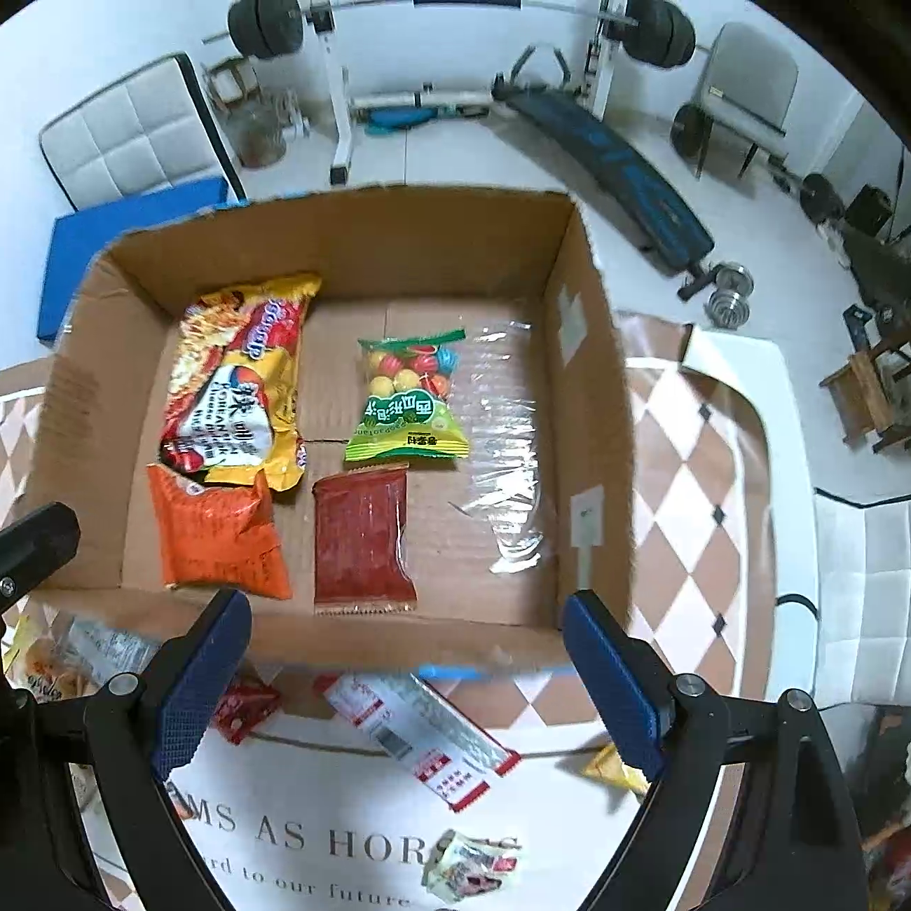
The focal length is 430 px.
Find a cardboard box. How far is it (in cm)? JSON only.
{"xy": [591, 392], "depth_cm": 20.8}
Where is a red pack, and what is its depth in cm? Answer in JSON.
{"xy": [239, 707], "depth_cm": 24.8}
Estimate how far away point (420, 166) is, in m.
1.284
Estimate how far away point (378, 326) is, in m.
0.304
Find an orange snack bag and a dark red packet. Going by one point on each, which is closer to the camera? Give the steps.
Orange snack bag: at (219, 533), depth ~ 23.0 cm
Dark red packet: at (363, 546), depth ~ 25.5 cm
Depths: 23.0 < 25.5
Closer to the camera: orange snack bag
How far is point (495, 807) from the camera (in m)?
0.225
